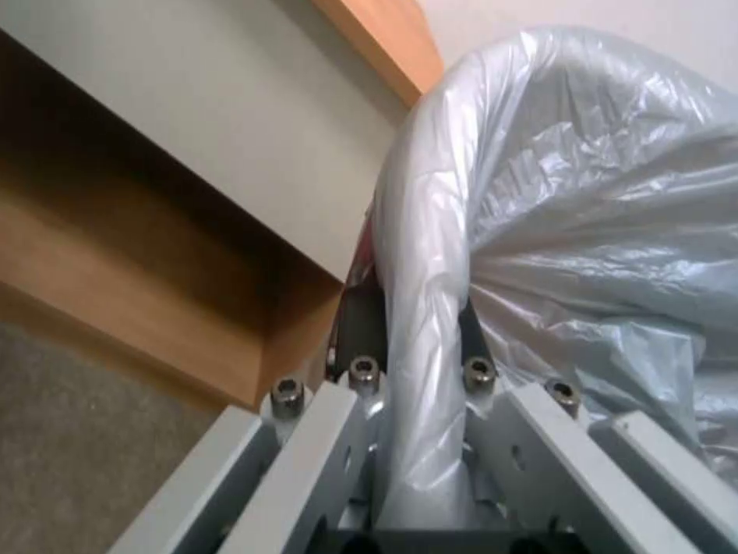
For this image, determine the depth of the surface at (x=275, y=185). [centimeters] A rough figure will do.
32 centimeters.
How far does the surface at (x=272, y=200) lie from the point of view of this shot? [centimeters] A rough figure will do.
33 centimeters.
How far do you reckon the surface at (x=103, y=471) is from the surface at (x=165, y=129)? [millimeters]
309 millimeters.
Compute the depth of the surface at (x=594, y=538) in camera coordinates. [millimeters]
65 millimeters.
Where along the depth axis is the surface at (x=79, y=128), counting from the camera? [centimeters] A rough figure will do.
52 centimeters.
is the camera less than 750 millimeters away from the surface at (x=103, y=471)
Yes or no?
Yes.
